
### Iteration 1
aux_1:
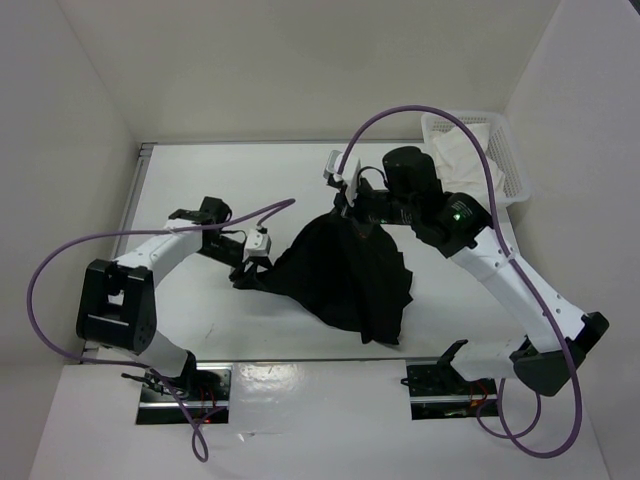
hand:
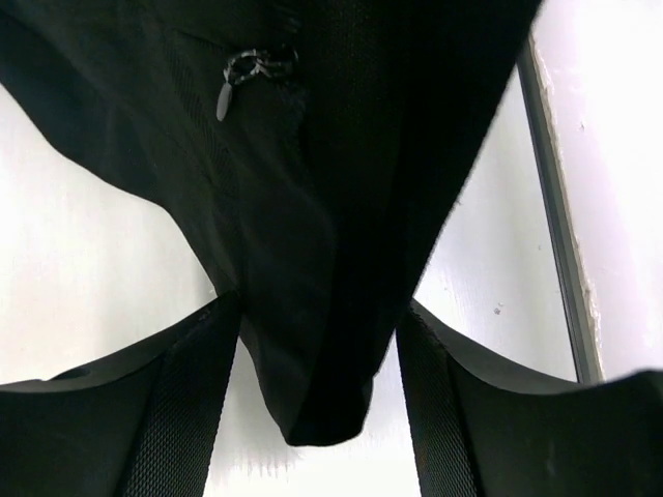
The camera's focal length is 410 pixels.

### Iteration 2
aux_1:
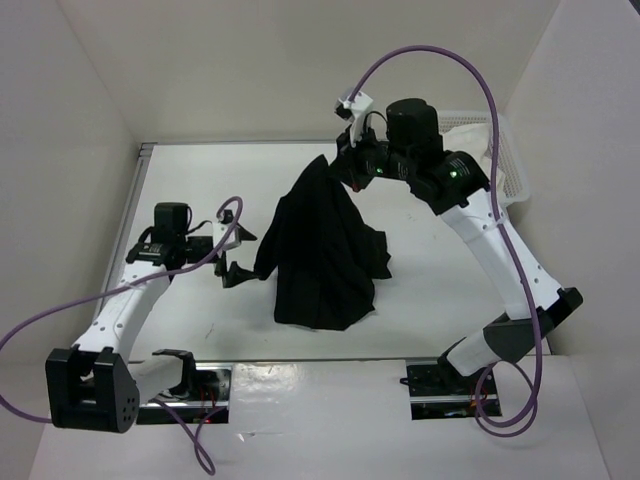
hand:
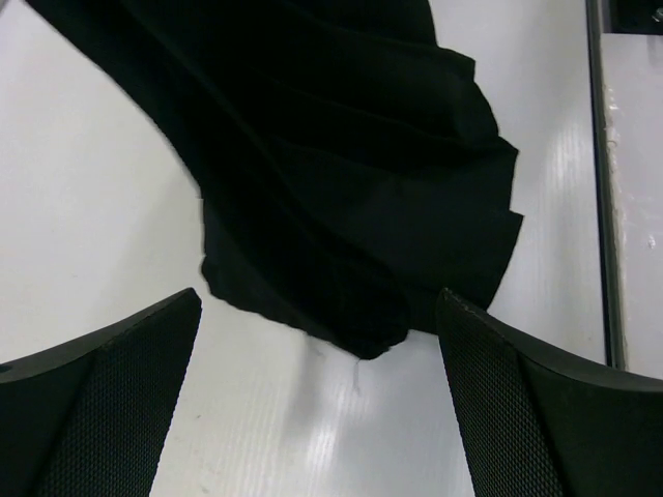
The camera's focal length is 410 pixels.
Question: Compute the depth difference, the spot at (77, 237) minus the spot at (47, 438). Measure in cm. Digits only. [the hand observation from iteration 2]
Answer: 30.4

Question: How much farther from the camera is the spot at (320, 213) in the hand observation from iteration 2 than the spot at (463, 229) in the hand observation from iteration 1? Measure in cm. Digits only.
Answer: 7.7

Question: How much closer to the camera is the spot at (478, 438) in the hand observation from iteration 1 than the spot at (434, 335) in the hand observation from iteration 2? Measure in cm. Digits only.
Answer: 24.3

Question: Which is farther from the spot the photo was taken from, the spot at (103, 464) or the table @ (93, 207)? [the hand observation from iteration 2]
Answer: table @ (93, 207)

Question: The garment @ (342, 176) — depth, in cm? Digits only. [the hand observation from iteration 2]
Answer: 35.0

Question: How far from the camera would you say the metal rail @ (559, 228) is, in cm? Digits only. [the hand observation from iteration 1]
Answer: 26.4

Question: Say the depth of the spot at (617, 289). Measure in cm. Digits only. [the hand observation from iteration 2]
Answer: 30.5

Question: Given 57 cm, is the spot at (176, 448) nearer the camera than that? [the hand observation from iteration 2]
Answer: Yes

